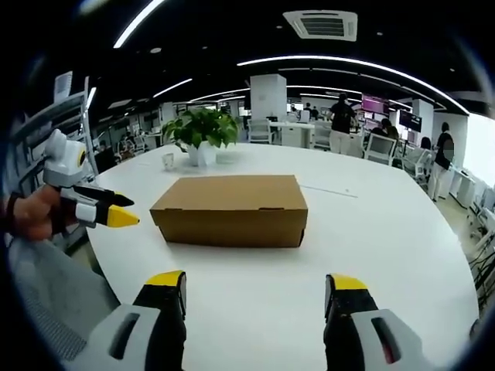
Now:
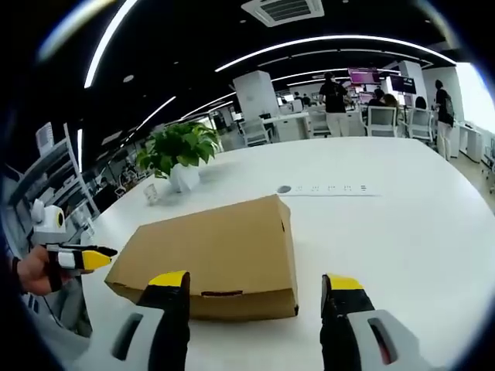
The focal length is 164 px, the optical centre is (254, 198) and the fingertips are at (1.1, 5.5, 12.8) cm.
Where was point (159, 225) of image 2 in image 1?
[199, 179]
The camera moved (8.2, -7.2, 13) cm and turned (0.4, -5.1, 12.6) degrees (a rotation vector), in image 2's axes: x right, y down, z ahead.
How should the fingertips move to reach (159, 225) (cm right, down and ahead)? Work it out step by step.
Same point in image 1: (199, 179)
Lens distortion: too large to triangulate
Estimated depth ≈ 26.5 cm
Right of the camera ≈ -17.7 cm
Down from the camera ≈ 4.9 cm
From the fingertips = (right, down, depth) − fingertips = (-17.7, 4.9, 26.5) − (1.1, 5.5, 12.8) = (-18.8, -0.6, 13.7) cm
If I closed now, would that point be between the fingertips? no
